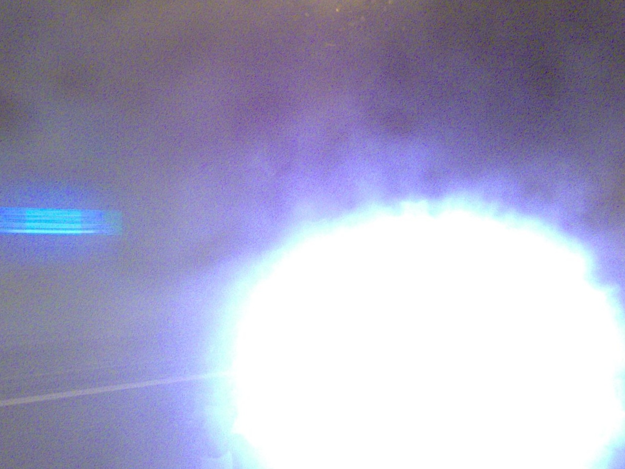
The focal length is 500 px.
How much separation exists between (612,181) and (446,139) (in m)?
4.93

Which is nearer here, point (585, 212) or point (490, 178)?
point (490, 178)

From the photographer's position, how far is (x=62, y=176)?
6004mm

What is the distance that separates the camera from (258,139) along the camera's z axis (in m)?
7.00

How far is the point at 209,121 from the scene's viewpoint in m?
6.71

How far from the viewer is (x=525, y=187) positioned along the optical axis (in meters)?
9.50

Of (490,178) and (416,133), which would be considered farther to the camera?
(490,178)

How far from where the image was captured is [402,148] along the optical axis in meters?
8.13

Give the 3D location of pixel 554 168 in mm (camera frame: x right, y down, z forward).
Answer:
(4985, -1295, 9917)

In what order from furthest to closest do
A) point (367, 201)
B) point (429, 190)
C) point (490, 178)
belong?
point (490, 178) > point (429, 190) > point (367, 201)

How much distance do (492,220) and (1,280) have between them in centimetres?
759

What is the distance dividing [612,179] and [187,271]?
934cm

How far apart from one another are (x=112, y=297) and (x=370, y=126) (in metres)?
4.40

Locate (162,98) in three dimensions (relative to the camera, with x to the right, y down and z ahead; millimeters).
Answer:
(-1868, -1637, 6380)

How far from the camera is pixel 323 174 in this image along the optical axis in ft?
24.7

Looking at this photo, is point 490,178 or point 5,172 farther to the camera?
point 490,178

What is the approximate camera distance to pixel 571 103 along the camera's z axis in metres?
9.61

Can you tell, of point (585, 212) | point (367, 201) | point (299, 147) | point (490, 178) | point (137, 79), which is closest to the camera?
point (137, 79)

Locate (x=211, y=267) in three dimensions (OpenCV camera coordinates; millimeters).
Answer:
(-1318, 421, 6724)

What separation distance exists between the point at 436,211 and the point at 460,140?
4.31ft

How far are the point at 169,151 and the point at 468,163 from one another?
5.14m

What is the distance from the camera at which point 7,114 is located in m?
5.72

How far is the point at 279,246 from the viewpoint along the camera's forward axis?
23.4 feet
